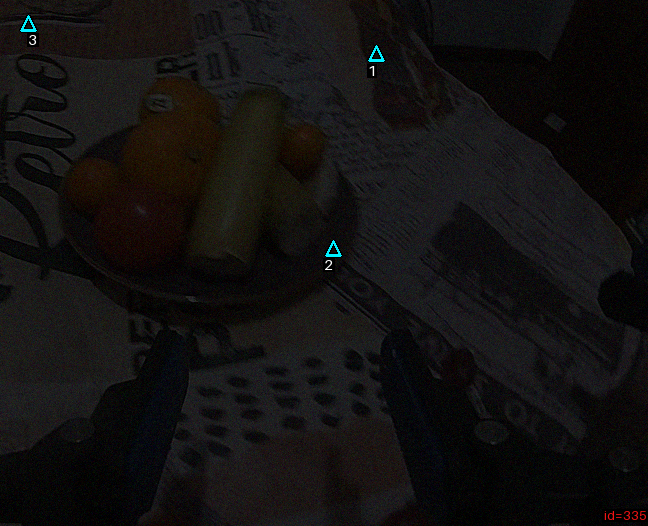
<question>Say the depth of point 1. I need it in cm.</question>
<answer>47 cm.</answer>
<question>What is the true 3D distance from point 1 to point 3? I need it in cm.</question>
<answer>38 cm.</answer>
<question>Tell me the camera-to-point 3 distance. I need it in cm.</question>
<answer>37 cm.</answer>
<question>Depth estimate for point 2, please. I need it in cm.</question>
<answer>28 cm.</answer>
